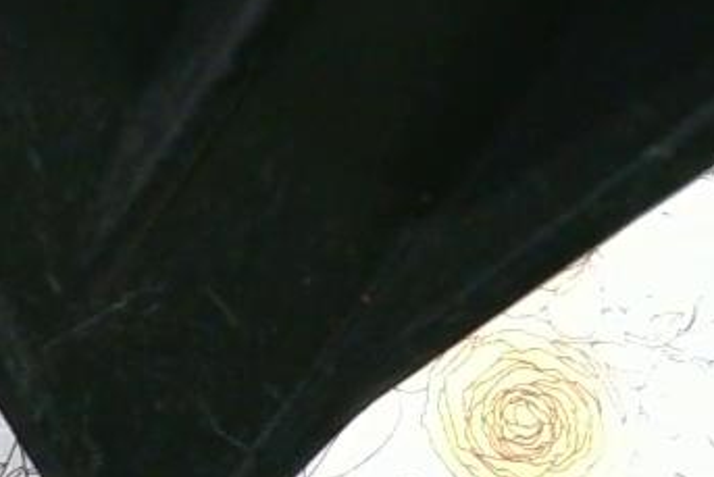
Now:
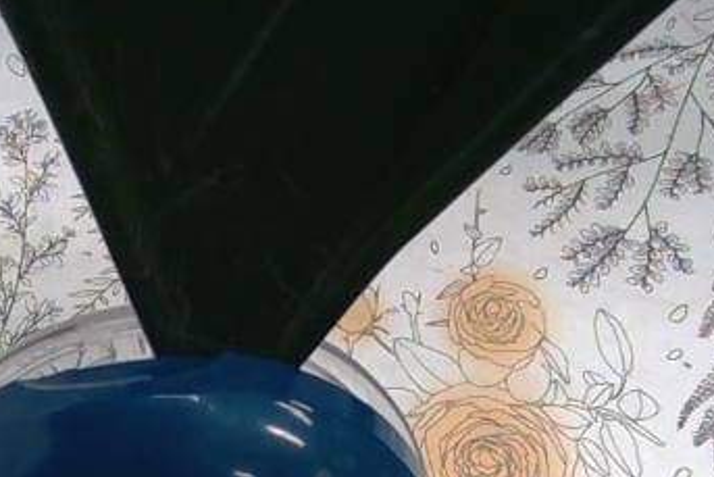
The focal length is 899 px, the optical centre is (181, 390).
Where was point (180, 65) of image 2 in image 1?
moved
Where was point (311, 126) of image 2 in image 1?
moved
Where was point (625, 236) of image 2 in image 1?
hidden
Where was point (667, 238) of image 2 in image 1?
out of view
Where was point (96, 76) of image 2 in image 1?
moved
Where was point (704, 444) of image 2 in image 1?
out of view
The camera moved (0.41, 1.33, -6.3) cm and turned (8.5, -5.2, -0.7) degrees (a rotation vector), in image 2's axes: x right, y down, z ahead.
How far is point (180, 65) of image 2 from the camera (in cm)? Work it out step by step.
Same point in image 1: it moved, so can't triangulate
Depth by eye ≈ 8.0 cm
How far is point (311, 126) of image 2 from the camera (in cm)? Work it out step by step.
Same point in image 1: it moved, so can't triangulate
Depth by eye ≈ 8.4 cm
